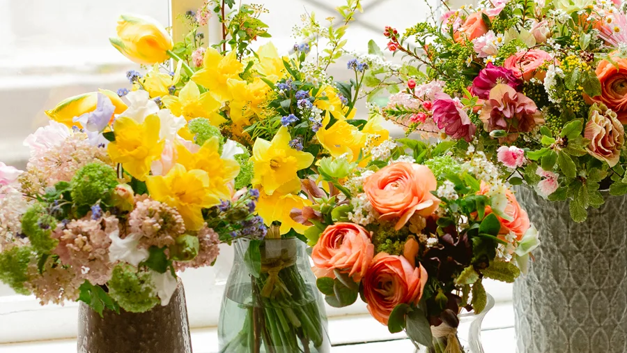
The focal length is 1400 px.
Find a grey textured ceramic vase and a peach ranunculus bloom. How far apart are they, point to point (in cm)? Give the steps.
Grey textured ceramic vase: pixel (582, 290), depth ≈ 134.5 cm
Peach ranunculus bloom: pixel (402, 192), depth ≈ 113.7 cm
Gap across the image ≈ 21.0 cm
Depth gap = 134.5 - 113.7 = 20.8 cm
Total distance = sqrt(gap across the image^2 + depth gap^2) = sqrt(21.0^2 + 20.8^2) = 29.6 cm
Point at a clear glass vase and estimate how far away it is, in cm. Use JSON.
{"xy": [272, 322], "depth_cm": 132.7}
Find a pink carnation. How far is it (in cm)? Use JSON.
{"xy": [452, 118], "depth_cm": 128.7}
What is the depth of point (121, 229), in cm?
109.9
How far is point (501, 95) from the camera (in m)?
1.257
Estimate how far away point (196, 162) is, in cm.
111.9
